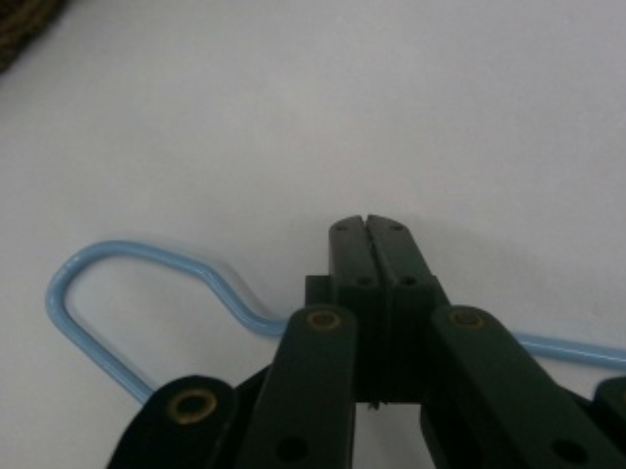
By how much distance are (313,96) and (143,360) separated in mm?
91

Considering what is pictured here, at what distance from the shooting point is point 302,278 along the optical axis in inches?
4.58

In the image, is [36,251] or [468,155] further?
[36,251]

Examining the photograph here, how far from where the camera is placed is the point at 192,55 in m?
0.137

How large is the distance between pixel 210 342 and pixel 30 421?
0.064m

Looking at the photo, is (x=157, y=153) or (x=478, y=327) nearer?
(x=478, y=327)

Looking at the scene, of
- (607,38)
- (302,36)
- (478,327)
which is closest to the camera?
(478,327)

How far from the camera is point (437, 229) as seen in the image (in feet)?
0.358

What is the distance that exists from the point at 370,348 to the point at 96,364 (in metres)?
0.094

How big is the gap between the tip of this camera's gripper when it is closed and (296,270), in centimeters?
1.8

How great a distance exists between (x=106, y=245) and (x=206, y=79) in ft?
0.198

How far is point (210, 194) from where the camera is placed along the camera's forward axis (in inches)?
5.01

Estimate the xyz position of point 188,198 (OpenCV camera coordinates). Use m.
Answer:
(-0.037, -0.011, 0.129)

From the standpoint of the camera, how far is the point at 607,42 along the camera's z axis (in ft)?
0.345

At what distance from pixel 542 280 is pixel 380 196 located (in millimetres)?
45

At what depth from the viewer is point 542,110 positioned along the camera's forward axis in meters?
0.107

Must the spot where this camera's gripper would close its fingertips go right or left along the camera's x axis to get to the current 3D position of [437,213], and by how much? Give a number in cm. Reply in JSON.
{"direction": "right", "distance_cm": 2.0}

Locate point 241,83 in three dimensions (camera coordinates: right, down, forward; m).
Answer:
(-0.022, -0.046, 0.131)

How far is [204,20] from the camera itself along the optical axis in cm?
13.8

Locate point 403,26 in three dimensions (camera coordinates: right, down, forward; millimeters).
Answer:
(26, -59, 120)

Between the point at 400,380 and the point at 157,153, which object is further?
the point at 157,153

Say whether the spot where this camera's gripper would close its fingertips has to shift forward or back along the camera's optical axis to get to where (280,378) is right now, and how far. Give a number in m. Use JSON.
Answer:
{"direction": "back", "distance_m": 0.057}

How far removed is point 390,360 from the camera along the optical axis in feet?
0.241

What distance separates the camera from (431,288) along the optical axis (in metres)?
0.072

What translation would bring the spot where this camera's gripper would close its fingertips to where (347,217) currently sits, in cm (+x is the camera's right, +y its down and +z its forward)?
(-0.3, -1.1, 0.3)

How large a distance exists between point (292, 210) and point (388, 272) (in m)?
0.050

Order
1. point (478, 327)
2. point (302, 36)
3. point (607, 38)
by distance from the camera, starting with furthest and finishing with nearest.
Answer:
1. point (302, 36)
2. point (607, 38)
3. point (478, 327)
